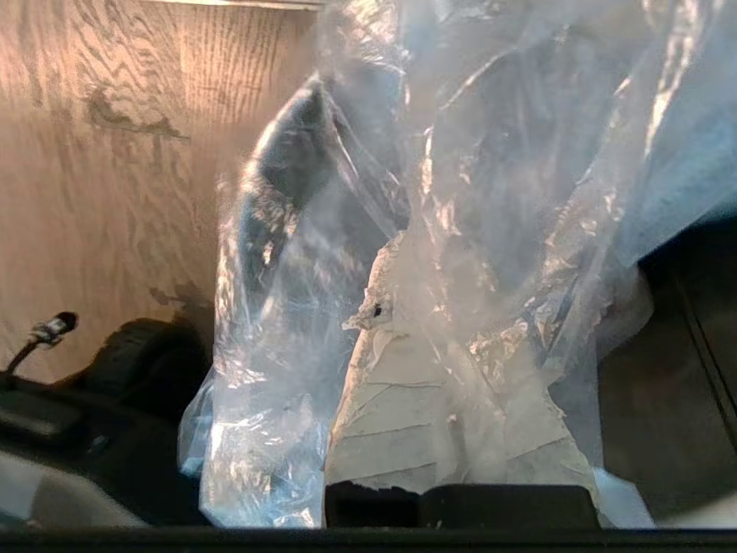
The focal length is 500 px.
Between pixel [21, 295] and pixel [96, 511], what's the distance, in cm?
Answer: 49.3 centimetres
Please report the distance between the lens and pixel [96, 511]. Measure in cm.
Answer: 42.5 centimetres
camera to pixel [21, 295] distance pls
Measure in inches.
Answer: 30.5 inches
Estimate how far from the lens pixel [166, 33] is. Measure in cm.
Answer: 50.3 centimetres
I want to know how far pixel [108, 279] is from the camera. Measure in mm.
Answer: 688 millimetres
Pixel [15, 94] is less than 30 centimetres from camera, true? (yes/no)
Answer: no
